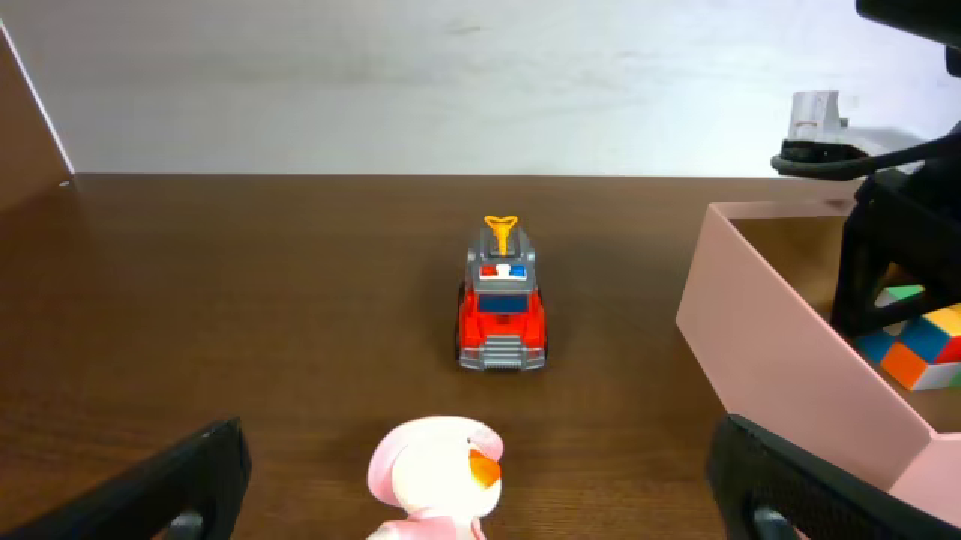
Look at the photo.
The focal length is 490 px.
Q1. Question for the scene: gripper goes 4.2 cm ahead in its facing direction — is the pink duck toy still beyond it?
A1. yes

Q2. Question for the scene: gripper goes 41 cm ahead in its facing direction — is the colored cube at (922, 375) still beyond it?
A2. no

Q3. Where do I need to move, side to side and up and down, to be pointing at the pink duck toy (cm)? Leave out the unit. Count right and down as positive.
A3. [-2.1, 11.3]

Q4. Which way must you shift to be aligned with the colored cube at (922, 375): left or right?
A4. right

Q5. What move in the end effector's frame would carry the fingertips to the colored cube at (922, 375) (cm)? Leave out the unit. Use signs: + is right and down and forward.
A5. [27.3, 11.7, 16.9]

